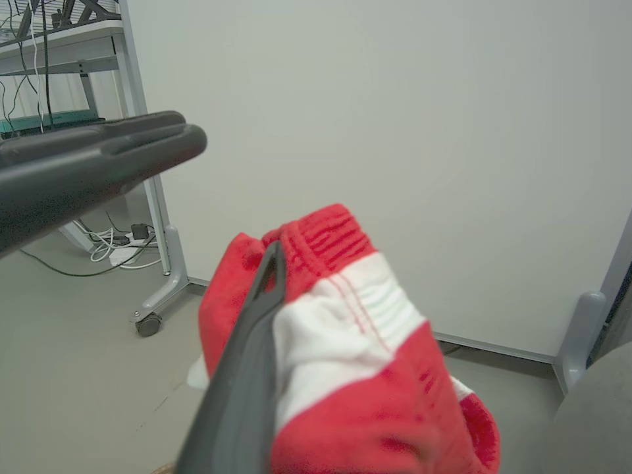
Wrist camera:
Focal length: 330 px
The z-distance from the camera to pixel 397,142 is 2.0 ft.
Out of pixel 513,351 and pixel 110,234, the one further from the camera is pixel 110,234.
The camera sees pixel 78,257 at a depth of 4.0 ft.
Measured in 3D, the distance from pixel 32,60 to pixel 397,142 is 4.2 ft.
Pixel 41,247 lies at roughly 4.3 ft from the camera.
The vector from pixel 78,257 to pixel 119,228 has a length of 1.0 ft.
